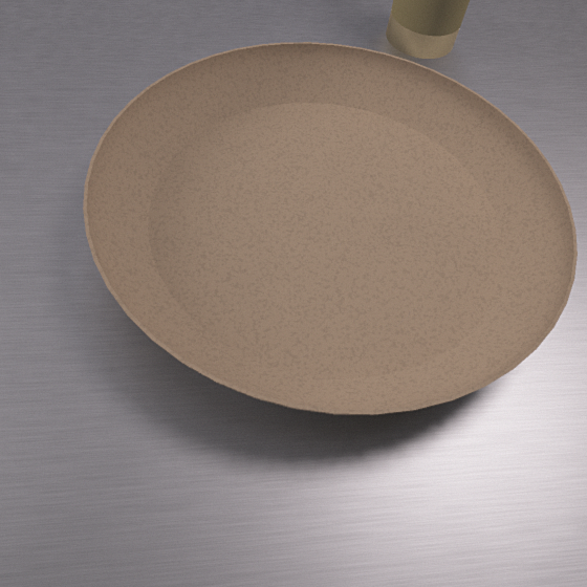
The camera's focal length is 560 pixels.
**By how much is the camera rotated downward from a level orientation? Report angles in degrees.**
About 56°.

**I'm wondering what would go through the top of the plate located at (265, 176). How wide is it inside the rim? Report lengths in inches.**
About 8.0 in.

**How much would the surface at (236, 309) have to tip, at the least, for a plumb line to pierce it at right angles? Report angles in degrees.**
About 0°.

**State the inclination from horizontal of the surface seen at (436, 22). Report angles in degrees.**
About 90°.

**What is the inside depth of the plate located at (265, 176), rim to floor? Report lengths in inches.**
About 0.8 in.

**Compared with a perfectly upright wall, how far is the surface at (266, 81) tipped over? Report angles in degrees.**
About 52°.

